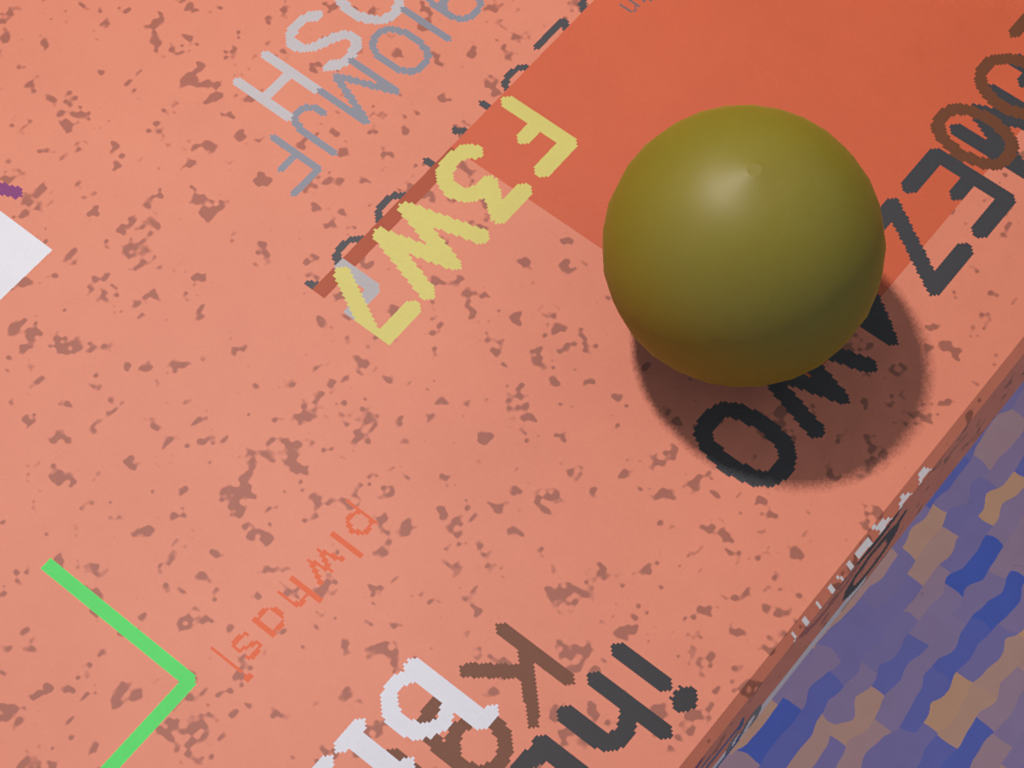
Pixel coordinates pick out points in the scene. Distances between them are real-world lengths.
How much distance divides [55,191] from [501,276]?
0.332 feet

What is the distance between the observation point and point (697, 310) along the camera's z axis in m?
0.420

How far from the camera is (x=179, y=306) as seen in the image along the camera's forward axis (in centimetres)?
47.1

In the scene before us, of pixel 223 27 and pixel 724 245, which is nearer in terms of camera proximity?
pixel 724 245

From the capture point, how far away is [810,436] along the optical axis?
45.4 centimetres

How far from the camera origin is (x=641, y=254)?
16.69 inches

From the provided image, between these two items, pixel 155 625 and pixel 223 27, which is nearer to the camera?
pixel 155 625

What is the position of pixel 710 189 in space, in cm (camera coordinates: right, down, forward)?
(3.8, -3.7, 41.7)

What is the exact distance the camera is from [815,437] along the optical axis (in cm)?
45.4

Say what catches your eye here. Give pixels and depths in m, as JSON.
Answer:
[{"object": "ball", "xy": [743, 246], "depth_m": 0.414}]

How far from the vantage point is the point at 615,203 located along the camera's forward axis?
435 mm

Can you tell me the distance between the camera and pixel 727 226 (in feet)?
1.360

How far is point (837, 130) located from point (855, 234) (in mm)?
73

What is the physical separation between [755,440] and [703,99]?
8.6 centimetres

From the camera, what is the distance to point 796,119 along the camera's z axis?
431 mm

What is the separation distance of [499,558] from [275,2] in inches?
5.87

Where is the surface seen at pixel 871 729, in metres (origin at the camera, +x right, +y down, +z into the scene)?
(0.189, 0.182, 1.153)

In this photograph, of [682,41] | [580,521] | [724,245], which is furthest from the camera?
[682,41]
